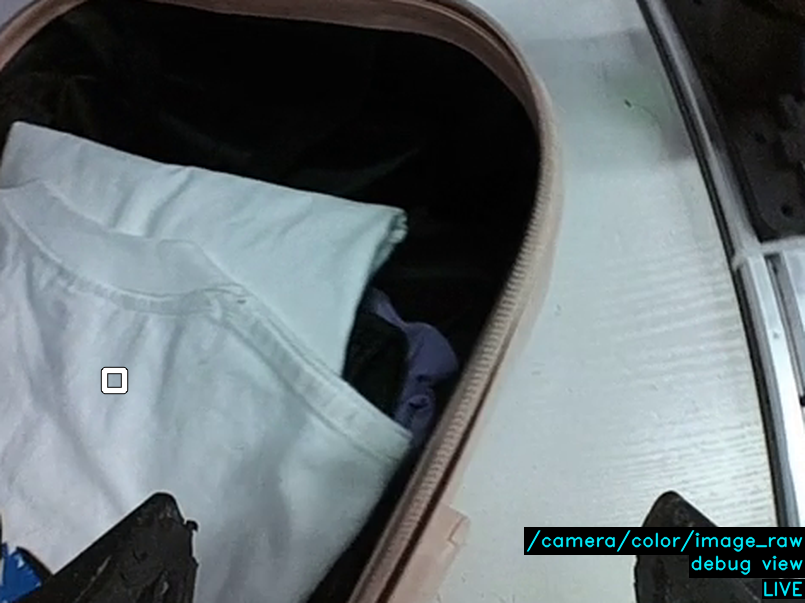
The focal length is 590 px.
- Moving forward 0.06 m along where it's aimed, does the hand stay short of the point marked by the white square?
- Yes.
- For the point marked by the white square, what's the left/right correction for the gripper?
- Left by 0.120 m.
